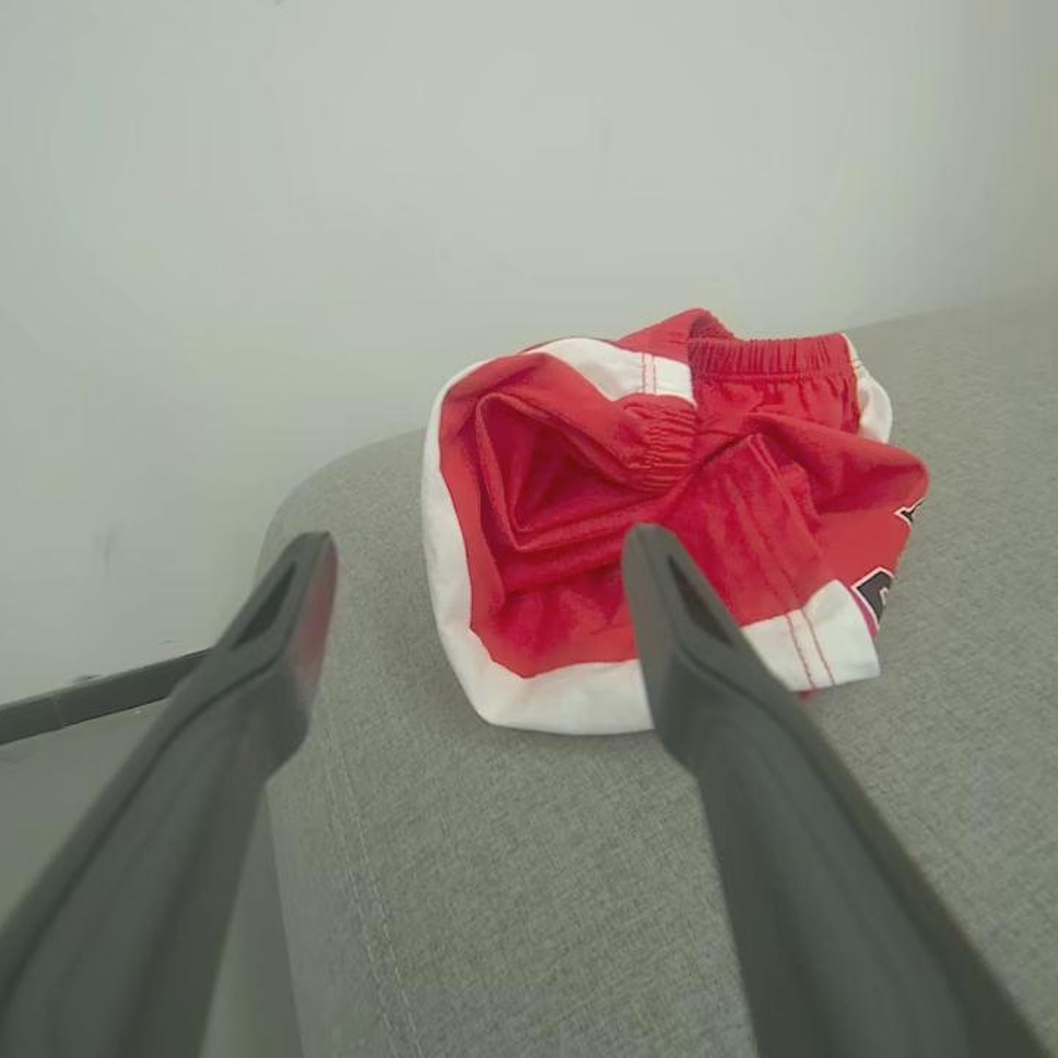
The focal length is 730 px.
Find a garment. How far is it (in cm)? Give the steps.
Location: (698, 431)
Endpoints: (428, 572), (920, 464)
Size in pixels = √((920 − 428)² + (572 − 464)²) = 504 px
True size ≈ 19.2 cm
Distance = focal length × true size / size in pixels = 730 × 19.2 / 504 = 27.8 cm
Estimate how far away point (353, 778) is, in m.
0.289
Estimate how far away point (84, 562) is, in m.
0.754
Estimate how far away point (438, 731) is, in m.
0.282
